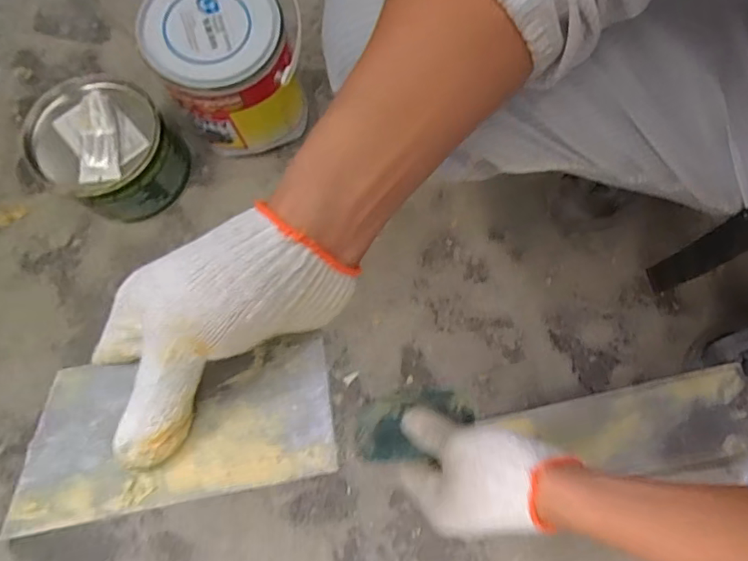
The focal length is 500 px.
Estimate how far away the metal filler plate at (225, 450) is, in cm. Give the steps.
Edges: (24, 460), (331, 397)
Actual span ~ 15.1 cm
Span in pixels = sqrt((331 - 24)**2 + (460 - 397)**2) = 313 px
Depth = focal length * actual span / span in pixels = 500 * 15.1 / 313 = 24.1 cm
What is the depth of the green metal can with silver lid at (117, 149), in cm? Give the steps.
Edges: (23, 150), (189, 150)
Actual span ~ 20.8 cm
Span in pixels = 189 - 23 = 166 px
Depth = focal length * actual span / span in pixels = 500 * 20.8 / 166 = 62.7 cm
